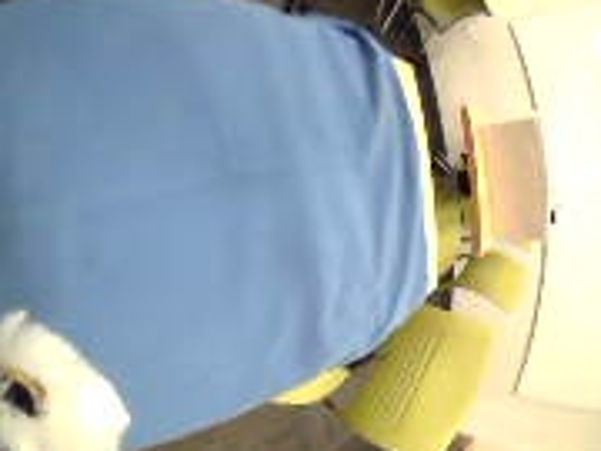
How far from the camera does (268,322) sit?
0.819ft

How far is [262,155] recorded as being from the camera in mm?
241

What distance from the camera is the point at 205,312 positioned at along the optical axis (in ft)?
0.692

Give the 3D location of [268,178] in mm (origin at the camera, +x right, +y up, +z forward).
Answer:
(-31, 47, 246)

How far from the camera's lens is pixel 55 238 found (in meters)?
0.135

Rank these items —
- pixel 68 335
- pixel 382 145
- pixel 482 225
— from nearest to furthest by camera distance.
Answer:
pixel 68 335 → pixel 382 145 → pixel 482 225

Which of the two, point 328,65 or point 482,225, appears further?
point 482,225

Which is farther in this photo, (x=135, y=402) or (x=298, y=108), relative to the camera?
(x=298, y=108)

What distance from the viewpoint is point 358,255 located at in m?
0.327

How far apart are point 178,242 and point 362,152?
25.3 centimetres

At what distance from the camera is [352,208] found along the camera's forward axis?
31.7 cm

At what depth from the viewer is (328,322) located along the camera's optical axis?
0.300m

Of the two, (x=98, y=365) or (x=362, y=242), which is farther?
(x=362, y=242)

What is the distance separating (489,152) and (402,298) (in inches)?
29.48

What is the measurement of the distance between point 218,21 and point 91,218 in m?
0.226

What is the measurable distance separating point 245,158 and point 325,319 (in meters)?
0.207

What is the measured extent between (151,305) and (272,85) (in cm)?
24.4

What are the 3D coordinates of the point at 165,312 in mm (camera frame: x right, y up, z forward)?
(-115, -74, 188)

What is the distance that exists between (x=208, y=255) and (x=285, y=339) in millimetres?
130

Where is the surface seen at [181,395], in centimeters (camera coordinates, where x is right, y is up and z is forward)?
(-11.1, -16.5, 19.4)

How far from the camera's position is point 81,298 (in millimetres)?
145

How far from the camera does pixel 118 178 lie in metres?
0.166

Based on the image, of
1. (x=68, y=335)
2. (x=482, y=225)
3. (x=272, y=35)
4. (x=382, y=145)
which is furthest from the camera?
(x=482, y=225)
